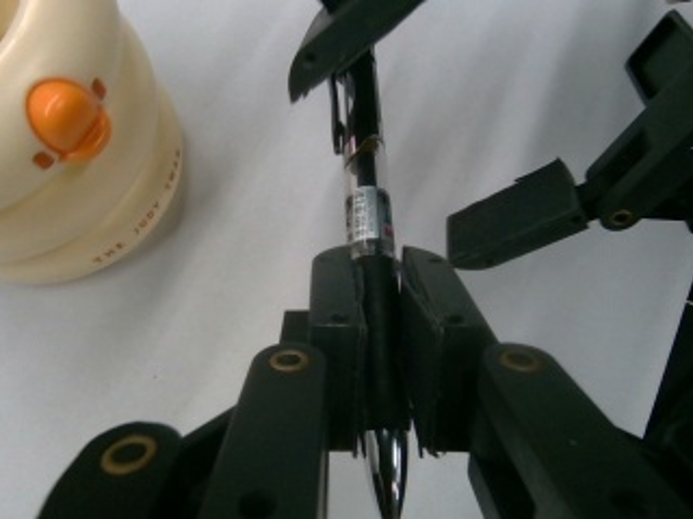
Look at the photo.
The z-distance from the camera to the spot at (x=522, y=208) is 14 cm.
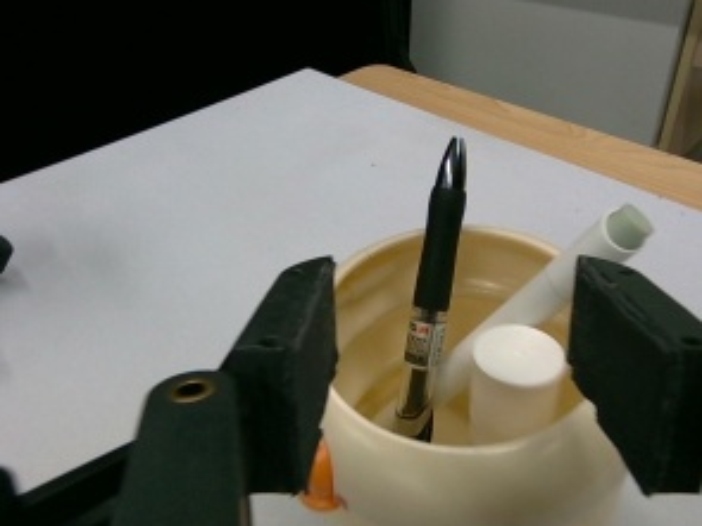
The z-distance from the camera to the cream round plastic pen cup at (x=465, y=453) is 11 cm.
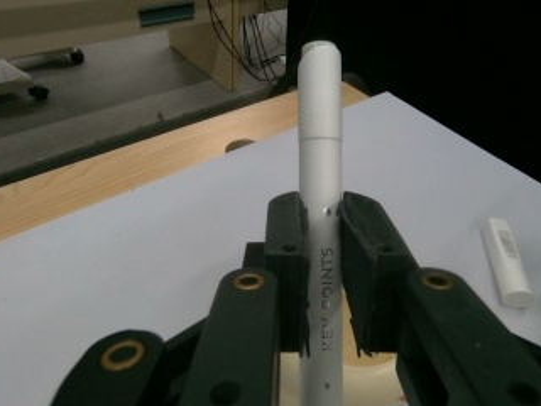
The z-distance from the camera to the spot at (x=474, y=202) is 40 cm.
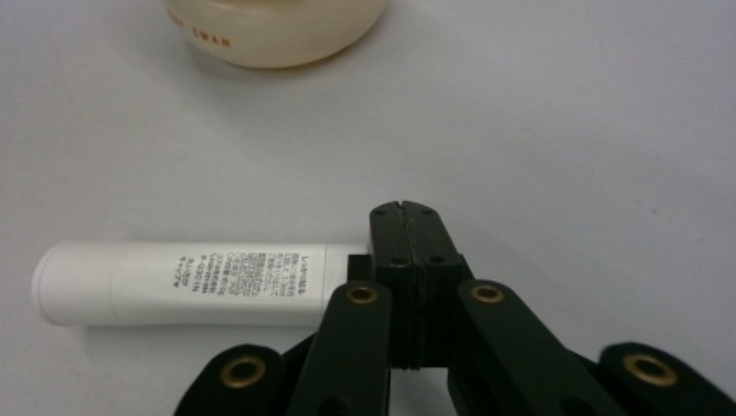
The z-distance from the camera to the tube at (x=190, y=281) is 11 cm.
